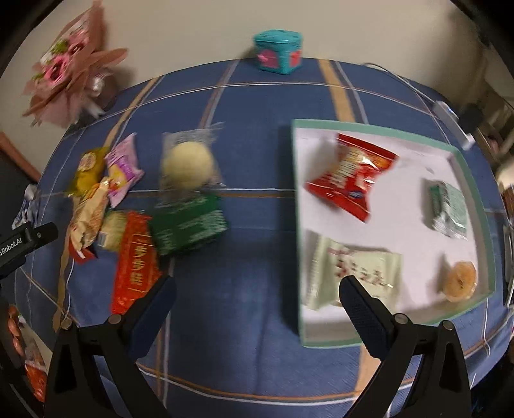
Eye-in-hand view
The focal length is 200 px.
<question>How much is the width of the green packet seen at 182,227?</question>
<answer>45 millimetres</answer>
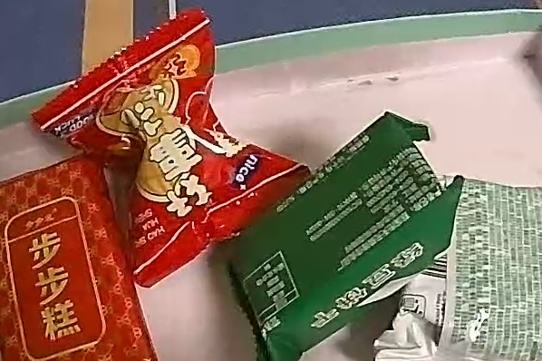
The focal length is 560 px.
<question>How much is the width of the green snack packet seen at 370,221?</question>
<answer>42 millimetres</answer>
